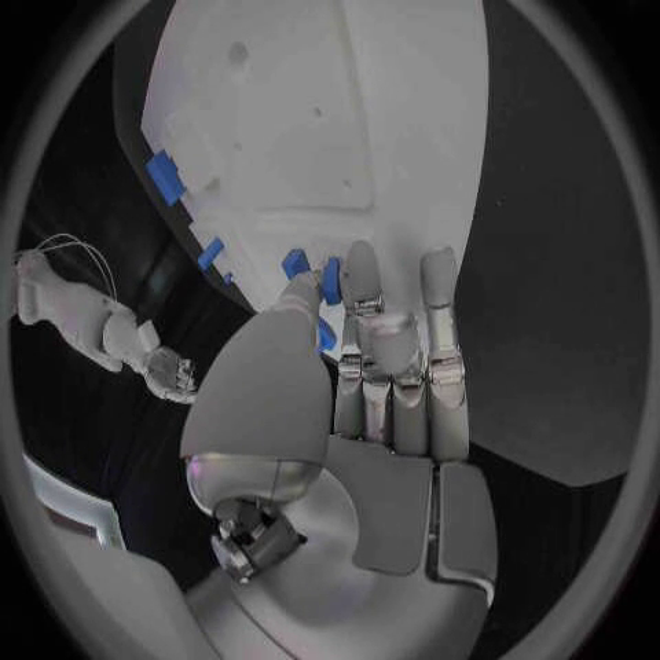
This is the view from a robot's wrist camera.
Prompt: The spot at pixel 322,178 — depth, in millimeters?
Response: 91 mm

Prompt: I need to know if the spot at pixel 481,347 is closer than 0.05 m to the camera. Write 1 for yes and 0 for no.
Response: 0

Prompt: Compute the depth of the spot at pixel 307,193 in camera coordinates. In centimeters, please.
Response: 10.3 cm

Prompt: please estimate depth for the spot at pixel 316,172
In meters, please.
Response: 0.090 m

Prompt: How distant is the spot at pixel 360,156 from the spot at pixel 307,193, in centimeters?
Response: 4.1 cm

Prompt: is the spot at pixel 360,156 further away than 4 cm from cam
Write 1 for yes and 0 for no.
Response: 1

